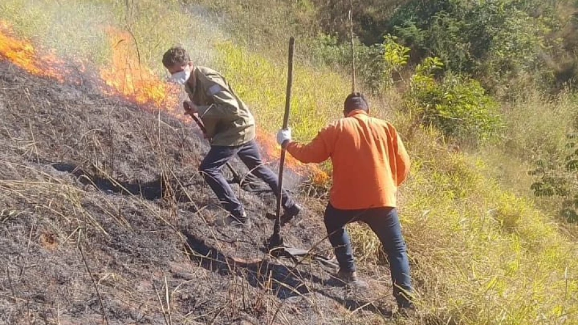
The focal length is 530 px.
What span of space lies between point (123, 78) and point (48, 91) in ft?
3.09

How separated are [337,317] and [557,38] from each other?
14490mm

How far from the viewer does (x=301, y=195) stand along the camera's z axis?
5.41 meters

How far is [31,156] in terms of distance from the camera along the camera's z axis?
4137 millimetres

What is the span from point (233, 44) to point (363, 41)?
4829 millimetres

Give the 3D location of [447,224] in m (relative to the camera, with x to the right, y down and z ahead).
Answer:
(1.58, 0.61, 5.31)

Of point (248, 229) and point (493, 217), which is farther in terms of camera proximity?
point (493, 217)

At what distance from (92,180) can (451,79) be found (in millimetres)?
7173

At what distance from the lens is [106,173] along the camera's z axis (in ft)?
14.2

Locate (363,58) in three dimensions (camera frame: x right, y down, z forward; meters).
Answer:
(1.53, -2.14, 10.91)

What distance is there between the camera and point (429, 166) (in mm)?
7461

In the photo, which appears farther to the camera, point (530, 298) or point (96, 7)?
point (96, 7)

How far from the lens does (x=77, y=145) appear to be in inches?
177

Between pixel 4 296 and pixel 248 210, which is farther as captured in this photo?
pixel 248 210

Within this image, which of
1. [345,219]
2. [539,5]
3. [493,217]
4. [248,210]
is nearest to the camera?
[345,219]

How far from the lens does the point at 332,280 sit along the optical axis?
4074mm

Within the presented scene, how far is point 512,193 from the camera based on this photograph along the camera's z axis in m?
8.46

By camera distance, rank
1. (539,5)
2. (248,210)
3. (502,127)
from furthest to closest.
(539,5) > (502,127) > (248,210)

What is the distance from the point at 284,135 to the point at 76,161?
1.83m

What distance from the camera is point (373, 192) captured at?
356cm

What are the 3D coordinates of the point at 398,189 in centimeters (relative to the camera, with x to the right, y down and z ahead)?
(120, 29, 585)

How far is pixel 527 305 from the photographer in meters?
3.71

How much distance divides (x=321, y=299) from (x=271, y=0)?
1015 cm
